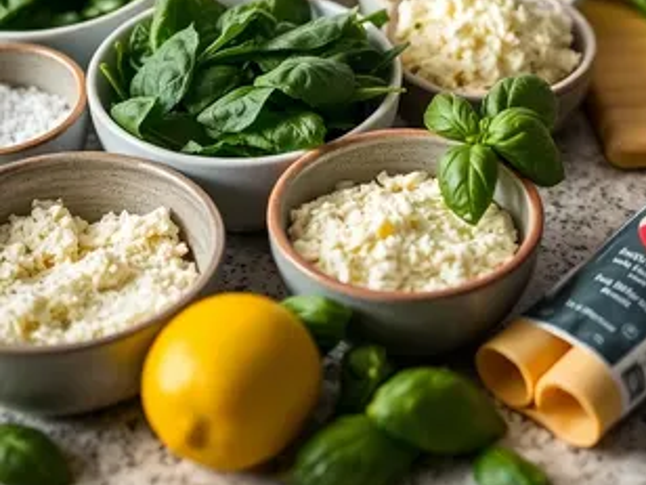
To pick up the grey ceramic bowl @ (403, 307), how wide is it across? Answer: about 10.8 cm
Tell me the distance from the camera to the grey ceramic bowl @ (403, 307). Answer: about 91.5 cm
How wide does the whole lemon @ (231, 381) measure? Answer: about 6.6 cm
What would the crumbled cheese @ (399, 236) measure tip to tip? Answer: about 9.4 cm
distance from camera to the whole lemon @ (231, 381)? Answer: about 87.6 cm
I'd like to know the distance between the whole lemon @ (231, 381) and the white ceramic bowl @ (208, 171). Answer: about 13.1 cm
